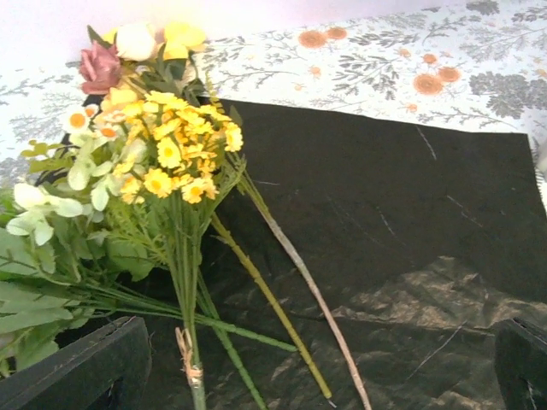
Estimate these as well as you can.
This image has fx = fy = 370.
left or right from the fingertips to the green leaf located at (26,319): Left
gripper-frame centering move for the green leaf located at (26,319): 0.210 metres to the left; 0.113 metres down
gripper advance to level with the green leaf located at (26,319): 0.126 metres
